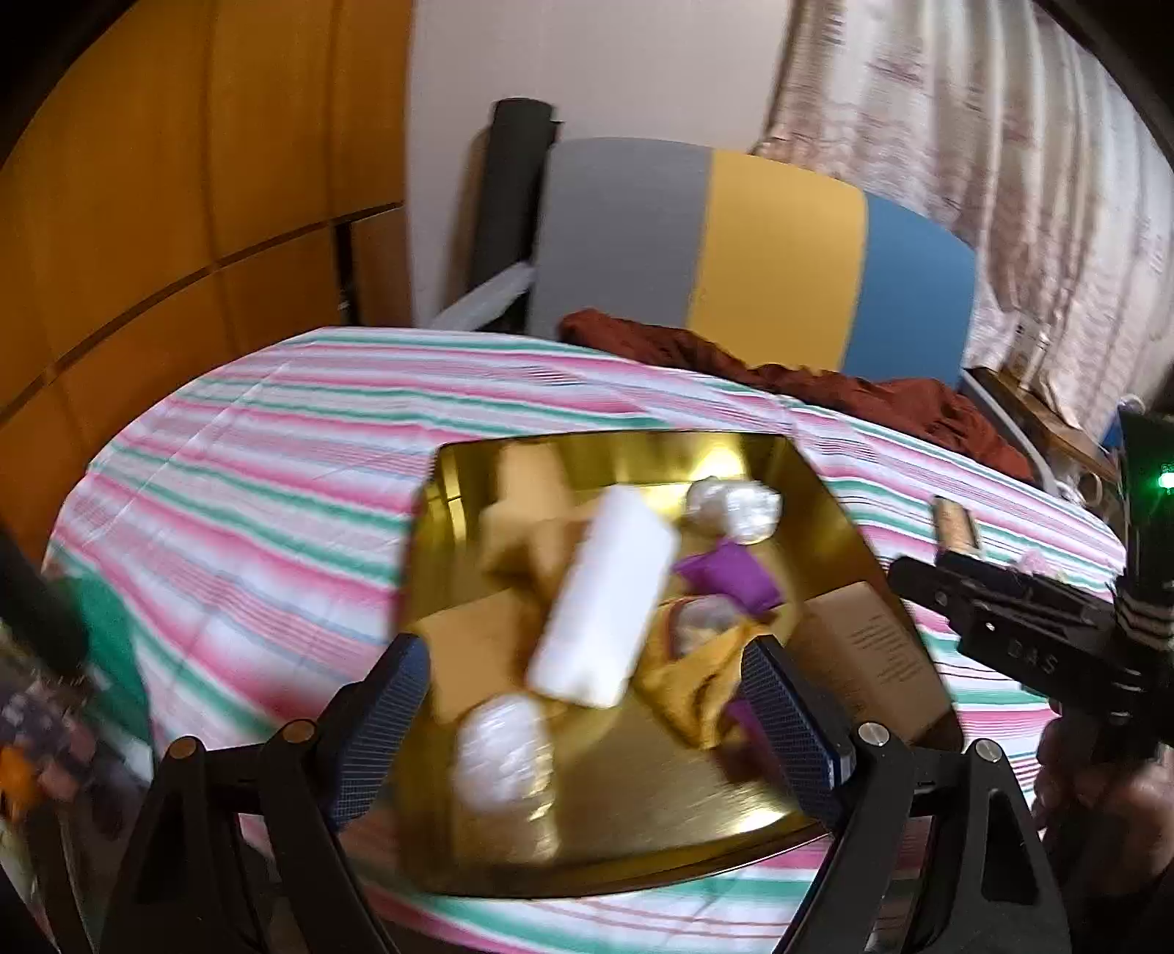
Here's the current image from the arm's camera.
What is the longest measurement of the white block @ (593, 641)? 96 millimeters.
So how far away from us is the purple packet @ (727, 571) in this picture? 264 millimeters.
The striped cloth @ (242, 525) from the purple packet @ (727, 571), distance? 381 millimeters.
